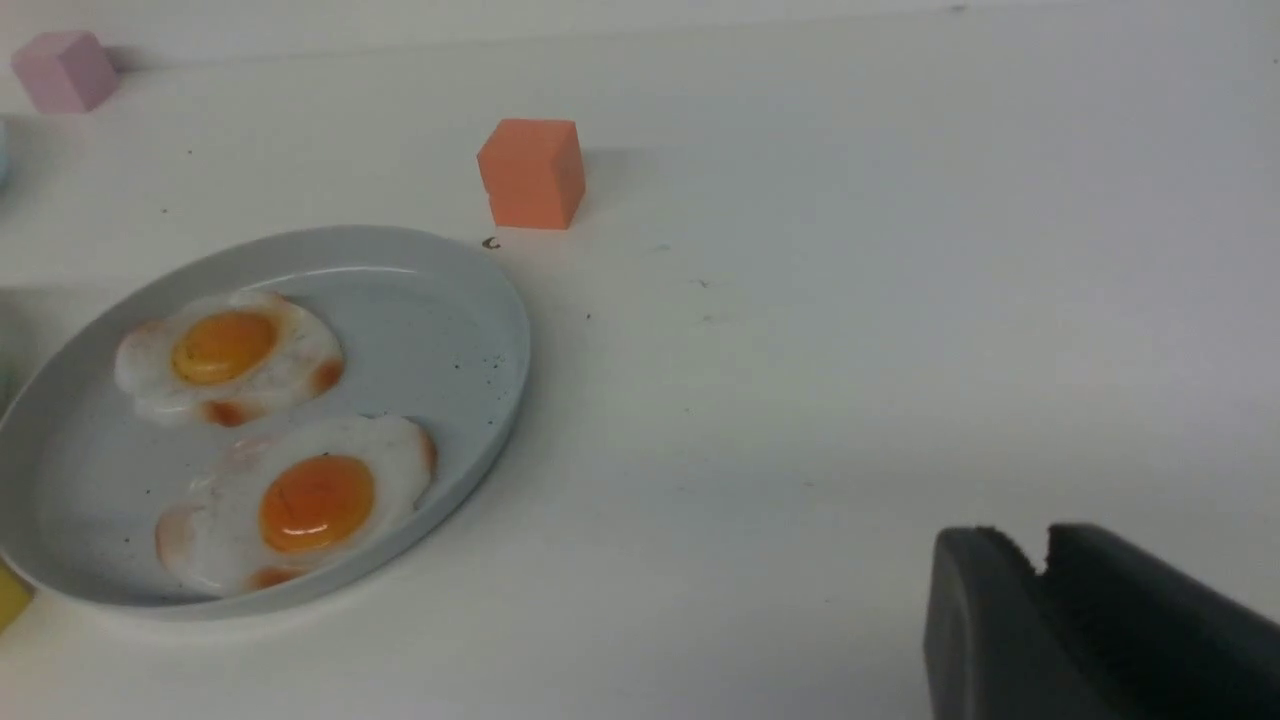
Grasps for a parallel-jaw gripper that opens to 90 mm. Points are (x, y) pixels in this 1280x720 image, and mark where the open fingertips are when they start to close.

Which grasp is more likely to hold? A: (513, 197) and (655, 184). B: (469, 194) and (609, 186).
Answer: B

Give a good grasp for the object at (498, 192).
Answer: [[480, 188], [598, 195]]

